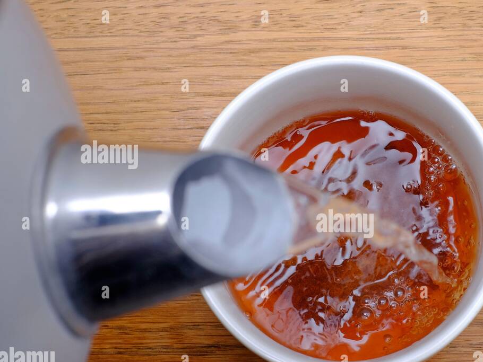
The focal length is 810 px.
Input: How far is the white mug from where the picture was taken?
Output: ~22.8 cm
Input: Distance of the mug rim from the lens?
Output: ~21.5 cm
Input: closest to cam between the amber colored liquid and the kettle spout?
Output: the kettle spout
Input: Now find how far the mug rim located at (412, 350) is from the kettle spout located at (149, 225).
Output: ~8.2 cm
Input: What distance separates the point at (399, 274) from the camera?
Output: ~23.7 cm
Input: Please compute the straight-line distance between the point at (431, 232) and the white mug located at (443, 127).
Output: ~3.1 cm
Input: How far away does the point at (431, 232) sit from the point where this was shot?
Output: ~23.8 cm
